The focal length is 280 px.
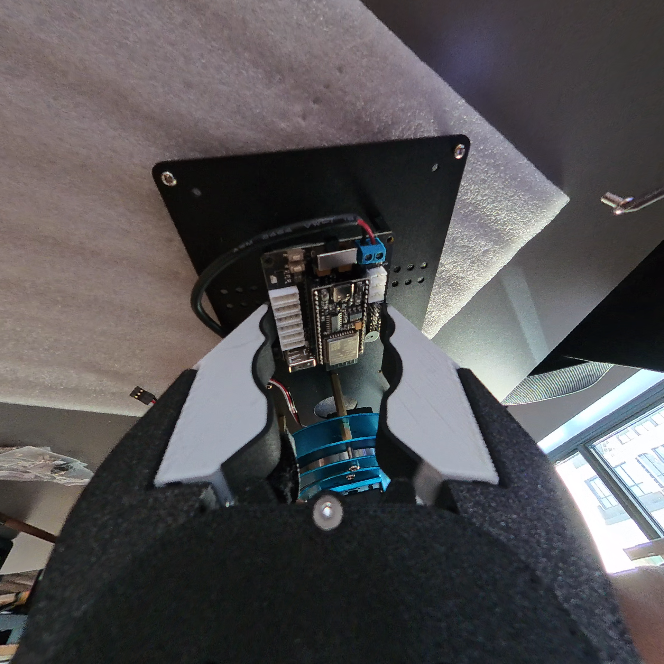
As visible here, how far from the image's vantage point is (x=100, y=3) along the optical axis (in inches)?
3.34

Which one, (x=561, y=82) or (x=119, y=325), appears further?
(x=119, y=325)

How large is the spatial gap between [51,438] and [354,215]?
0.314m

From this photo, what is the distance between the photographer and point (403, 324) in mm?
115

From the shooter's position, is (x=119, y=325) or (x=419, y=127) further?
(x=119, y=325)

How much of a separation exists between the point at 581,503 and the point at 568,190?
8.195 feet

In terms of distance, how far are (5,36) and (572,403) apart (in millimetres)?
1826

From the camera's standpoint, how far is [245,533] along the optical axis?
49 millimetres

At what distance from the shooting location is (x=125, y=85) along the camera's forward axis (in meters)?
0.098

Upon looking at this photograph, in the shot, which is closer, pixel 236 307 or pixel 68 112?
pixel 68 112

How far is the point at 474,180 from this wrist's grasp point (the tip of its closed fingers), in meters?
0.095

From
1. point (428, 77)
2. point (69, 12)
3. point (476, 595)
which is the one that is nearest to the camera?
point (476, 595)

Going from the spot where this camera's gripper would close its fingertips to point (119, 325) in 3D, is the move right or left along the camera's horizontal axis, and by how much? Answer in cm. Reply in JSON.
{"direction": "left", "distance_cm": 12.7}

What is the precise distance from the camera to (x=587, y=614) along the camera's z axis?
0.141 feet

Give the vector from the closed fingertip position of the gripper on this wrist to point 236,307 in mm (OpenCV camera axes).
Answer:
(-55, 0, 6)

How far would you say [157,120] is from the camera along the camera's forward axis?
0.345ft

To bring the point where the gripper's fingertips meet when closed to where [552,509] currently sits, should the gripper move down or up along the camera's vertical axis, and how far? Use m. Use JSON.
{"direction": "down", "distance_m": 0.050}

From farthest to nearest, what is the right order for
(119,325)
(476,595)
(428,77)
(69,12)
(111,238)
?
(119,325) → (111,238) → (428,77) → (69,12) → (476,595)

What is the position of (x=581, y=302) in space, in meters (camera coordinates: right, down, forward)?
(0.200, -0.024, 0.223)

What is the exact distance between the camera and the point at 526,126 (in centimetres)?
12.8

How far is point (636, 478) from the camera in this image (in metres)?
1.487

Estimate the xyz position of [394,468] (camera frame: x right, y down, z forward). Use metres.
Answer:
(0.017, 0.037, 0.075)

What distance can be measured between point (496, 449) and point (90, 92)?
0.556 ft

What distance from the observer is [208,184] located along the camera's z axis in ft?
0.370

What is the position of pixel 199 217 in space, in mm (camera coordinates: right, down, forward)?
(-58, -50, 121)

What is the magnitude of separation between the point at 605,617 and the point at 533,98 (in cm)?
17.1

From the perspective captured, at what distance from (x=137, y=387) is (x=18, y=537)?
1.412 feet
